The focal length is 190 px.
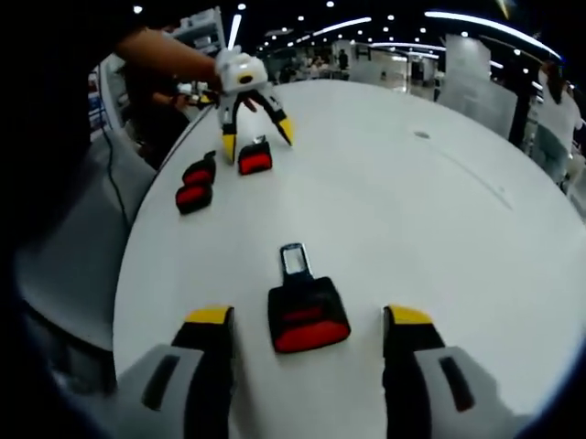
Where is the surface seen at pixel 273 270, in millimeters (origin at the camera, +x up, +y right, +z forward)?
(-41, -24, 167)

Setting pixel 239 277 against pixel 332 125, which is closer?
pixel 239 277

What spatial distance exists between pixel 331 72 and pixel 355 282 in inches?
222.78

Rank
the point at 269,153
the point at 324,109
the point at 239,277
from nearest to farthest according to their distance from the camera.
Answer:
the point at 239,277, the point at 269,153, the point at 324,109

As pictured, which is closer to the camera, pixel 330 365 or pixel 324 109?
pixel 330 365

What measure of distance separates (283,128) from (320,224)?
0.198 metres

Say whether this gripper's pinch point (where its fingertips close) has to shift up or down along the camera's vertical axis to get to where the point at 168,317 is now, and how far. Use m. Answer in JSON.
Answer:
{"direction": "down", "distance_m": 0.029}

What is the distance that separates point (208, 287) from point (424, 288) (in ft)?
0.634

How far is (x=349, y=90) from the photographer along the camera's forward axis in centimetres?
82.8

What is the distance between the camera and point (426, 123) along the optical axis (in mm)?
427

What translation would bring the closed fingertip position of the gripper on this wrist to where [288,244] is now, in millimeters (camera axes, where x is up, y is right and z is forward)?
(43, -15, 49)

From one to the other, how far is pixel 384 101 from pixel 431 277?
30.04 inches

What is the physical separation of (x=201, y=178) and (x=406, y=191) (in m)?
0.285

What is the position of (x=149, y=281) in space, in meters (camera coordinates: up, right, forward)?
(-0.067, -0.176, 0.167)

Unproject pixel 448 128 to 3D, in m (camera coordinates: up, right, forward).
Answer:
(0.292, 0.451, 0.407)

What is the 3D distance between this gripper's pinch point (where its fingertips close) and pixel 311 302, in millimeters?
27

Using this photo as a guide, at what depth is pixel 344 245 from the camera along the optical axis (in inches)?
6.92

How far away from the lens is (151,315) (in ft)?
0.452

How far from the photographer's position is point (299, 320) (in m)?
0.099

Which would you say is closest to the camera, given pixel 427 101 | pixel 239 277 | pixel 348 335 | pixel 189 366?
pixel 189 366

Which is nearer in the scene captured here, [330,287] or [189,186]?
[330,287]

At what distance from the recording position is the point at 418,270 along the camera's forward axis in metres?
0.146

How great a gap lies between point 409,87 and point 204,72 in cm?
562.8

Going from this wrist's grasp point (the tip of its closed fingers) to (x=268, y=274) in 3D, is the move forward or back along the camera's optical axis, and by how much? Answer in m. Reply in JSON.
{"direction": "forward", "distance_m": 0.038}

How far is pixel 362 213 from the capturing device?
0.201 m

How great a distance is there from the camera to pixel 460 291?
0.400ft

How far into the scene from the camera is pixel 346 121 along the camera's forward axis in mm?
424
